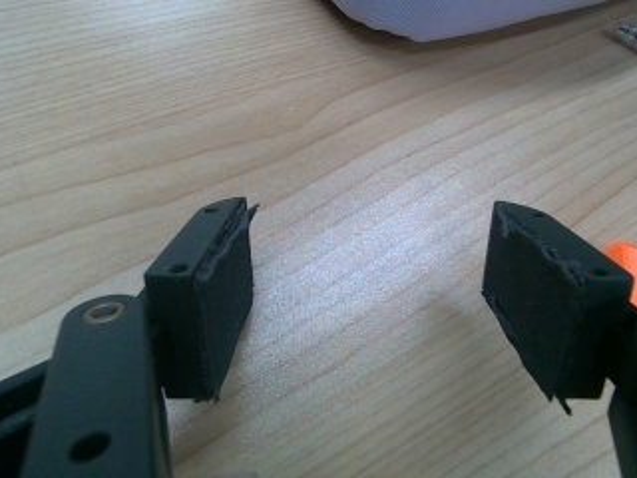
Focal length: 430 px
How far is pixel (628, 214) from me, looking through this camera (cm)? Round it.
13 centimetres
depth of pixel (263, 389)
Answer in cm. Round it.
10 centimetres
Of the two, pixel (444, 271) and pixel (606, 130), which one is farther back?
Pixel (606, 130)
Depth check: is pixel (327, 108) in front of pixel (381, 367) from the camera's point of view?
No
What's the z-distance of pixel (345, 68) from the camera (cm)? Round it.
15 centimetres
